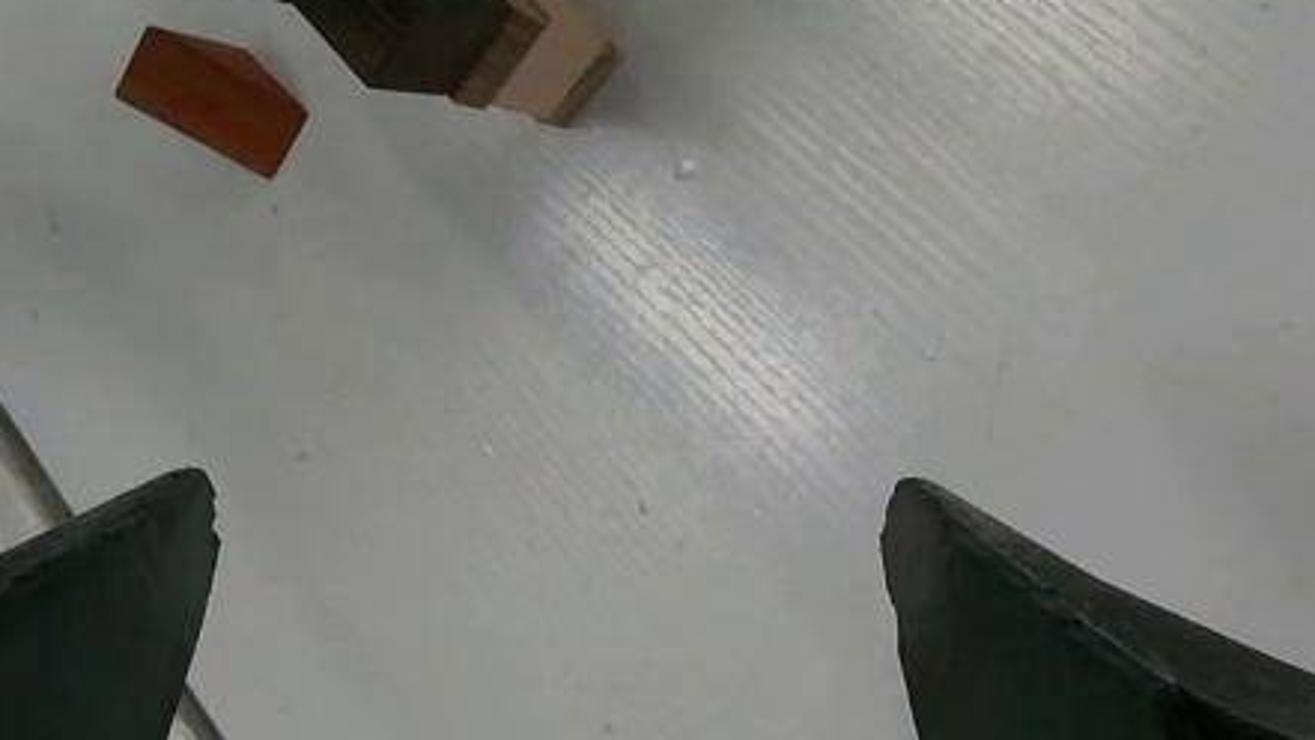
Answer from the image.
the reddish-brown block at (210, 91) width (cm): 3.6
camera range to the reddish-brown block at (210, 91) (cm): 39.6
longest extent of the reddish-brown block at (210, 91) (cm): 6.0
